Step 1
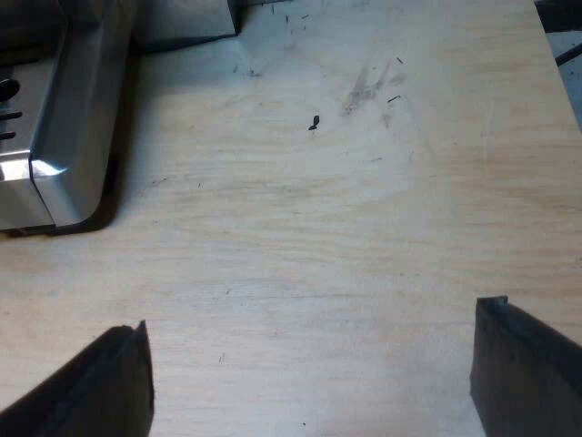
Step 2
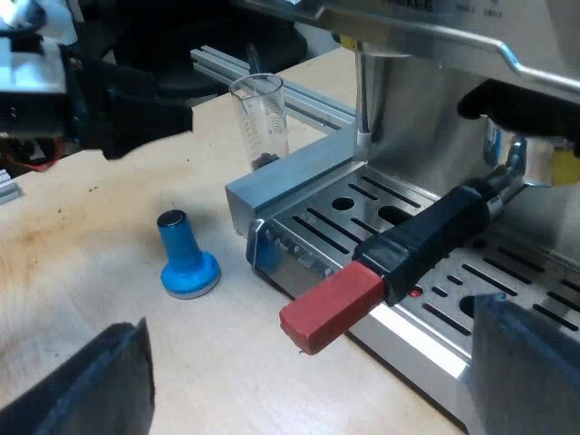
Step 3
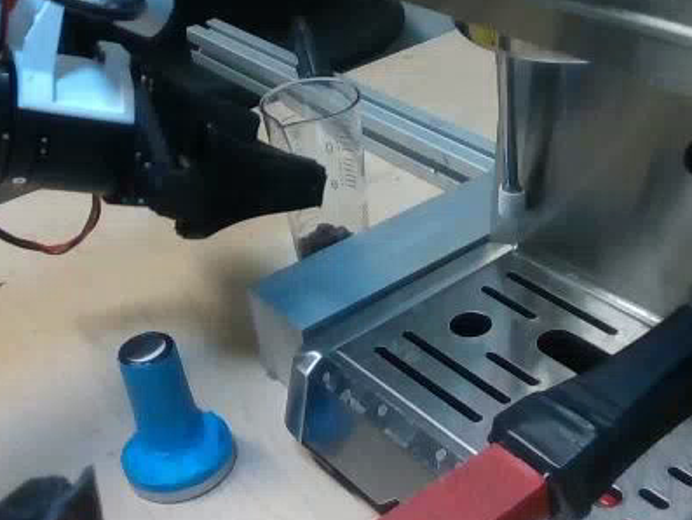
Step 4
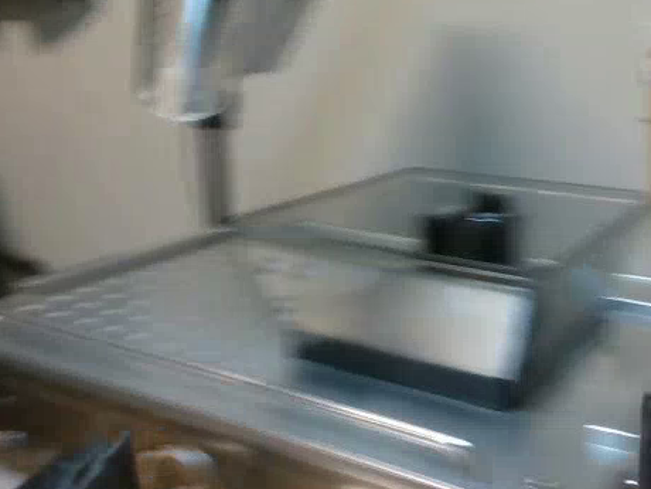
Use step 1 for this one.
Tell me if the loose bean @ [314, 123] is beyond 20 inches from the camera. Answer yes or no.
no

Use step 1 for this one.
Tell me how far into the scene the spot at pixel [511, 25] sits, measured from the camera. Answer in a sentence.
That's 15.6 inches.

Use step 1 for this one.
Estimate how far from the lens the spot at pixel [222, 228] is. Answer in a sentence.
The camera is 13.2 inches from the spot at pixel [222, 228].

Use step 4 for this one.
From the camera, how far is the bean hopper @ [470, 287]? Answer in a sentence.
Its depth is about 11.8 inches.

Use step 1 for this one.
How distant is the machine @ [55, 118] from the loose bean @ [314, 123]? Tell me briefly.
6.2 inches

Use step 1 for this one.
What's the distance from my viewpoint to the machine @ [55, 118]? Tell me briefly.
12.9 inches, roughly.

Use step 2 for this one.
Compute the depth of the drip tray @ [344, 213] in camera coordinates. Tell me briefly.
Somewhere near 17.7 inches.

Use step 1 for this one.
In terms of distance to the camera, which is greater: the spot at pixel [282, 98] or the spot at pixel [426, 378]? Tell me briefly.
The spot at pixel [282, 98], by depth.

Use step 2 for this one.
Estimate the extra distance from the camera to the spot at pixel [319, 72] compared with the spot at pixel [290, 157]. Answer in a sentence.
The gap is 10.9 inches.

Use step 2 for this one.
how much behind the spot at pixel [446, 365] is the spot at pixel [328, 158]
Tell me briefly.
Roughly 8.0 inches farther from the camera.

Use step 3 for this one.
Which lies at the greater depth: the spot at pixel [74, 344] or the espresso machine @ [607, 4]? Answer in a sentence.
I'd go with the spot at pixel [74, 344].

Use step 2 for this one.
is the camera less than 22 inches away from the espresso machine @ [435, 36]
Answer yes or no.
yes

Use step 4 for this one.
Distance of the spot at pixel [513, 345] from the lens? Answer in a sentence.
It's 11.8 inches away.

